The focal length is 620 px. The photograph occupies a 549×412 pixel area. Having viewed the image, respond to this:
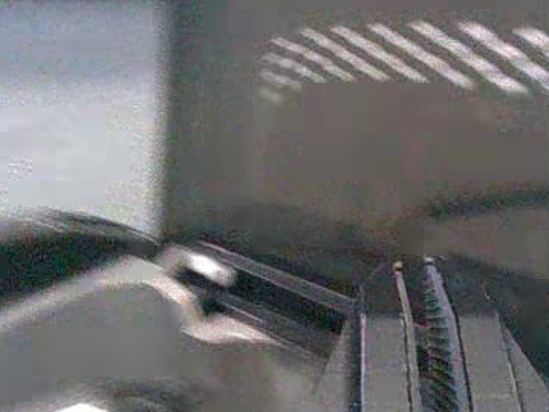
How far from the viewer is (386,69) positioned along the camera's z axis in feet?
0.889

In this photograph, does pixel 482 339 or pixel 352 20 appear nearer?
pixel 482 339

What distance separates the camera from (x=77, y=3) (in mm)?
494

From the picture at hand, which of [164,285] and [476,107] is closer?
[476,107]

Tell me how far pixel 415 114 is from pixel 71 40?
331 millimetres

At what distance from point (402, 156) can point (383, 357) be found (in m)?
0.208

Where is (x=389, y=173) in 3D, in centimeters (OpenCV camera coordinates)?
(5.4, -1.5, 28.5)

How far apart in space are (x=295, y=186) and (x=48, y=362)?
15.7cm

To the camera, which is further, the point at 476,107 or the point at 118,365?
the point at 118,365

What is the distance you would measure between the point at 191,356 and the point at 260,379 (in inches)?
1.58

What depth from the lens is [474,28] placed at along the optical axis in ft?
0.776

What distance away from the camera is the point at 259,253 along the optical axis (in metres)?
0.353

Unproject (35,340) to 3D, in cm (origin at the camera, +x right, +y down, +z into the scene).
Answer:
(-12.0, 6.9, 33.3)

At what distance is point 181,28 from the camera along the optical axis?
1.146 ft

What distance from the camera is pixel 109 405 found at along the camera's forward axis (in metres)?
0.358

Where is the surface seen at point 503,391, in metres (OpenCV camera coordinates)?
(0.028, 0.022, 0.072)

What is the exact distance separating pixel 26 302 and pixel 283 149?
15.5 centimetres

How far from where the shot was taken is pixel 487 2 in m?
0.230

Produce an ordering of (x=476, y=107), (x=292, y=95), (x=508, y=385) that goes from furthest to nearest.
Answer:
(x=292, y=95) → (x=476, y=107) → (x=508, y=385)

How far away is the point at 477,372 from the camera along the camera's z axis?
7.5 centimetres

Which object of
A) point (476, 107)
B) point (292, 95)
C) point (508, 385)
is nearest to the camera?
point (508, 385)

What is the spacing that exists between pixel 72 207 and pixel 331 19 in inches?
13.35

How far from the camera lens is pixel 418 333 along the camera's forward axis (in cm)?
8.5
